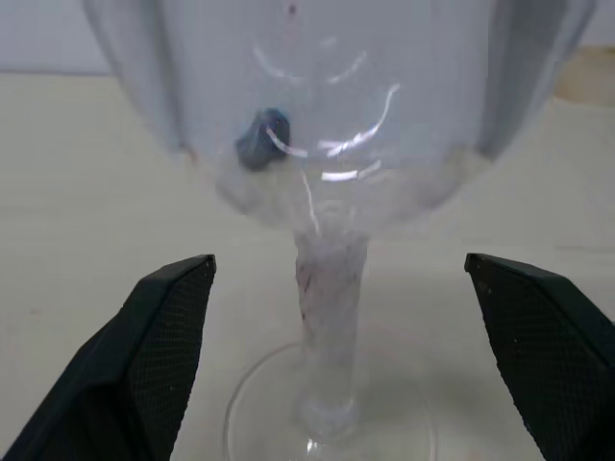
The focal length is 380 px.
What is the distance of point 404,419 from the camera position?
0.461 ft

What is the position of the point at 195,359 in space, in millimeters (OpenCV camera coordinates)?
(-24, 29, 84)

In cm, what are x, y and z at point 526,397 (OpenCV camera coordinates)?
(4.6, 3.4, 7.7)

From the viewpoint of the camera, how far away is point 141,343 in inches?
2.38

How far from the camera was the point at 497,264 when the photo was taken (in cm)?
8.9

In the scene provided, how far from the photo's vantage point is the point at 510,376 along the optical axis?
0.269 feet

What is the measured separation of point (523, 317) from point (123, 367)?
7.5 cm

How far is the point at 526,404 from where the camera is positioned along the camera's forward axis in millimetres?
76

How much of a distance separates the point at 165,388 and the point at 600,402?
0.236ft

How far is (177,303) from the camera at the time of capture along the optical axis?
0.07 metres

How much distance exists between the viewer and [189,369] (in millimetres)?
80

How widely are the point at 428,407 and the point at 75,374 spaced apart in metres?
0.12

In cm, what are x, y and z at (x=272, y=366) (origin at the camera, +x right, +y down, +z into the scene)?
(-1.2, 5.5, 15.3)

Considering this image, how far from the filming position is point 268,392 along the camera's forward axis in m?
0.15

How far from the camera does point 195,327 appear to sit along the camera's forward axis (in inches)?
3.35
